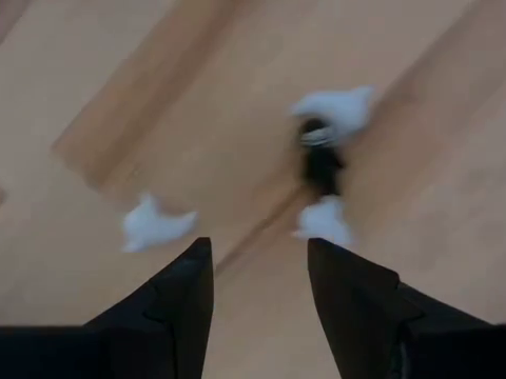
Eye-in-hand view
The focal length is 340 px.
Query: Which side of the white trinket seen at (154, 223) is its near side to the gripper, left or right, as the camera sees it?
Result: right
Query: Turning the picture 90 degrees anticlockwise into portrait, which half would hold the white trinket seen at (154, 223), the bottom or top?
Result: bottom
